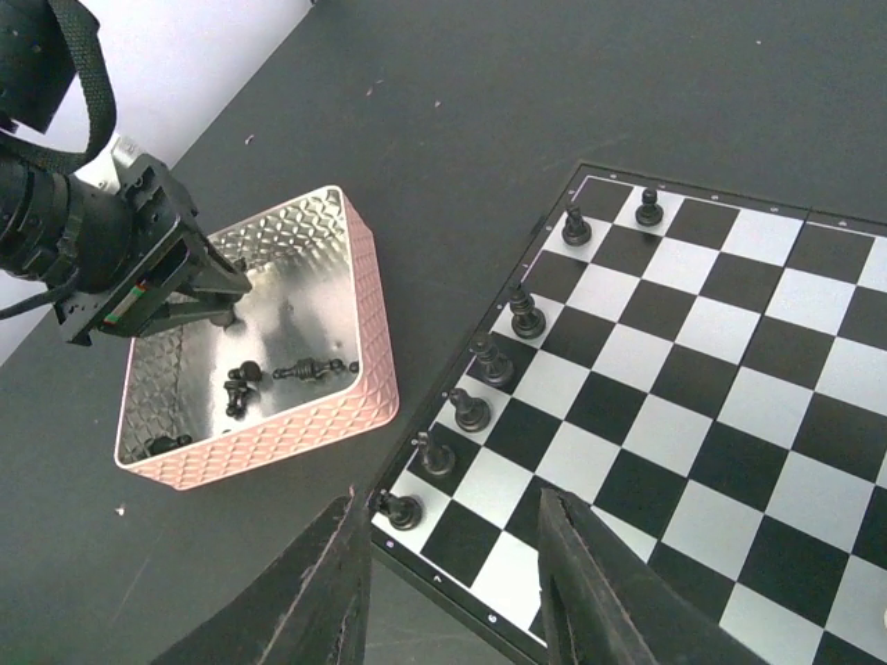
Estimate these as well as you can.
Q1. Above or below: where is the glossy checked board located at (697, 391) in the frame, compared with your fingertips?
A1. above

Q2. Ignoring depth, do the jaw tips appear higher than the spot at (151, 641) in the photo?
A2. yes

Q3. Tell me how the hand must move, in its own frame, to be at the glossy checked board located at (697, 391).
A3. right: 0.122 m, down: 0.069 m, forward: 0.157 m

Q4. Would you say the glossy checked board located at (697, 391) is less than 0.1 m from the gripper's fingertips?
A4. no

